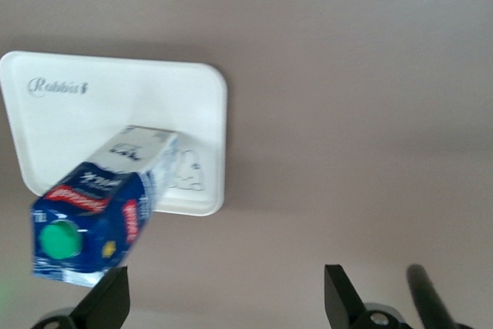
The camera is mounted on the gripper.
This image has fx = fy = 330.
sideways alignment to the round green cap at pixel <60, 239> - 14.5 cm left
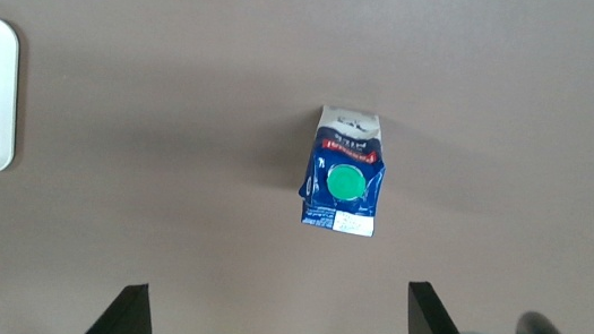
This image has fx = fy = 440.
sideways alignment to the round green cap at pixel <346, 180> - 4.8 cm right
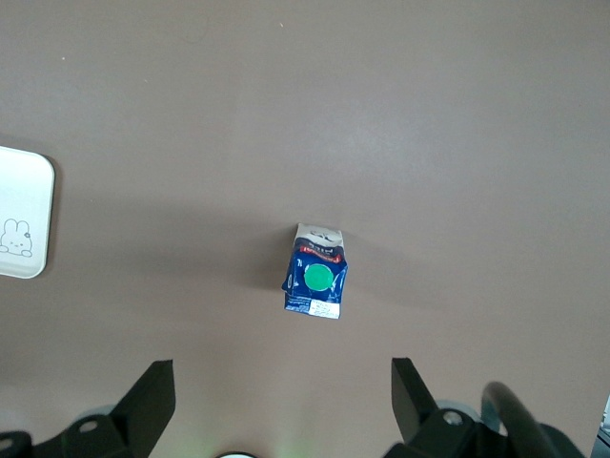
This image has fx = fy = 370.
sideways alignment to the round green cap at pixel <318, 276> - 2.7 cm right
